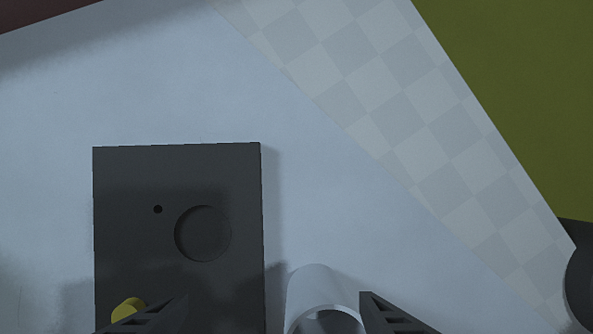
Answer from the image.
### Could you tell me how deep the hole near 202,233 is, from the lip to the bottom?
0.003 m.

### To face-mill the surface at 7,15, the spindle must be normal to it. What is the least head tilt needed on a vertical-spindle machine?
90°.

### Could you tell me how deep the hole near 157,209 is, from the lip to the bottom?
0.005 m.

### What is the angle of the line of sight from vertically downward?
3°.

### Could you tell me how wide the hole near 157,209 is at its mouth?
0.006 m.

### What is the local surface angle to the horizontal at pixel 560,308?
0°.

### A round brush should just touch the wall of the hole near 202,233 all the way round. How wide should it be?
0.041 m.

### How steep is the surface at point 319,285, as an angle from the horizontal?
88°.

